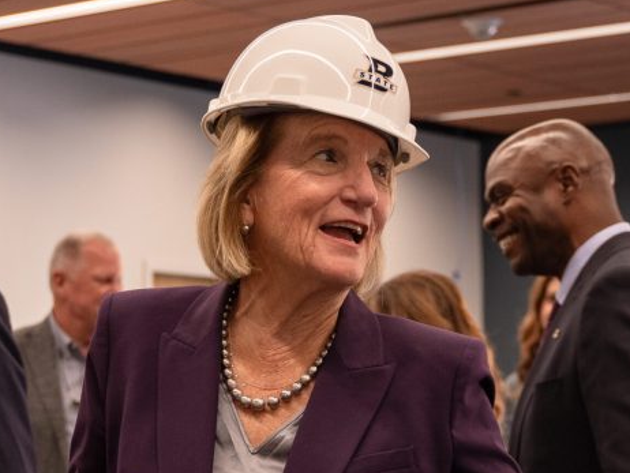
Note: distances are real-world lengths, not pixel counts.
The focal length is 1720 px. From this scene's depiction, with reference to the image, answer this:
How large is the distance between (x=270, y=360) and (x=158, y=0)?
243 inches

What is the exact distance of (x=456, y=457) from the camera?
86.1 inches

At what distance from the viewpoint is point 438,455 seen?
217cm

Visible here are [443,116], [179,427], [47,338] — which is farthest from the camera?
[443,116]

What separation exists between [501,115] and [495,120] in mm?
290

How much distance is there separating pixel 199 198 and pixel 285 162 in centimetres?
18

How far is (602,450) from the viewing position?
130 inches

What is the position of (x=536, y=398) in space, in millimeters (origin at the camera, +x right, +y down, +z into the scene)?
(452, 331, 3516)

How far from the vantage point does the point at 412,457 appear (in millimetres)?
2160

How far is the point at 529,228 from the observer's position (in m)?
3.91

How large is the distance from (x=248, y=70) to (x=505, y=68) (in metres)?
7.90

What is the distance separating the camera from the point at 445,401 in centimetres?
221

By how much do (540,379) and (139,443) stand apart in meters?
1.48

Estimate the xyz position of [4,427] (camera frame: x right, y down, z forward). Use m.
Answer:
(-0.63, 0.39, 3.48)

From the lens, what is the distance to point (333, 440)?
2155 millimetres

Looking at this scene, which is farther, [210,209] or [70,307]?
[70,307]

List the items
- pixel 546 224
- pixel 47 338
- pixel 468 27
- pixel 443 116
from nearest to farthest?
1. pixel 546 224
2. pixel 47 338
3. pixel 468 27
4. pixel 443 116

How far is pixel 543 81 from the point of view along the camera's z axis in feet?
34.3

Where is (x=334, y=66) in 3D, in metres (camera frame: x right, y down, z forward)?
(0.03, -0.22, 2.24)

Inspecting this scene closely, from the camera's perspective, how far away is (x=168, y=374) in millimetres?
2258

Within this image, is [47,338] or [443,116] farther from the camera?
[443,116]

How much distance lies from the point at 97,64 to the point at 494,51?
2280mm
